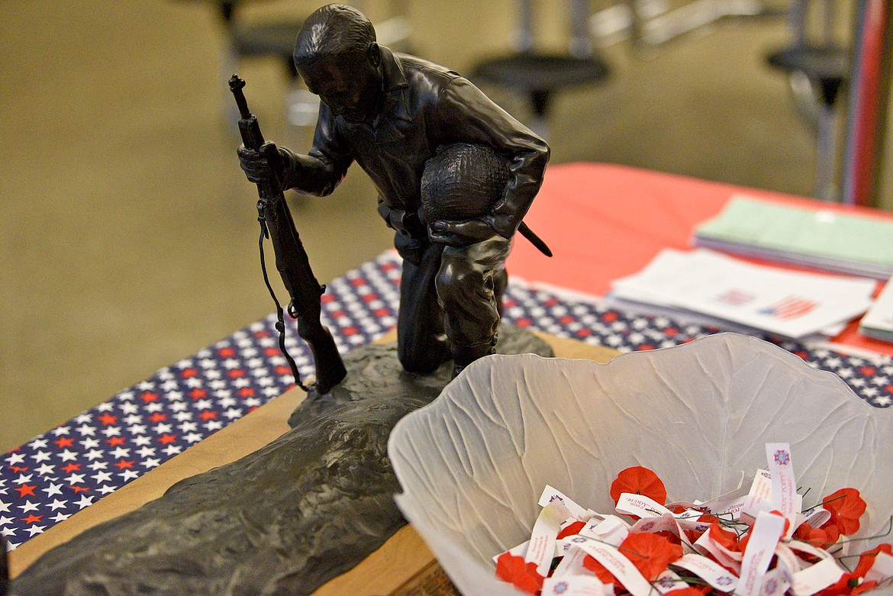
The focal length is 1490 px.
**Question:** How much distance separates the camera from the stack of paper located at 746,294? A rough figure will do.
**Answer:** ~1.6 meters

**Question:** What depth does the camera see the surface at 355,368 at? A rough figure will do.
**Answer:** ~1.3 meters

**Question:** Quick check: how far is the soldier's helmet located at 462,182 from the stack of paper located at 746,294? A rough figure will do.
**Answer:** ~0.6 meters

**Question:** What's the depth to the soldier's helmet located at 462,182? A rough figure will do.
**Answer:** ~1.1 meters

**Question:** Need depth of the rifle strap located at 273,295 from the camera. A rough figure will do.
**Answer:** ~1.2 meters

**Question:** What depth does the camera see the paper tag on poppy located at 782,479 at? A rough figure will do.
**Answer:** ~1.1 meters

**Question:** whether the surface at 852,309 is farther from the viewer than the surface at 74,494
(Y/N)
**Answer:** Y

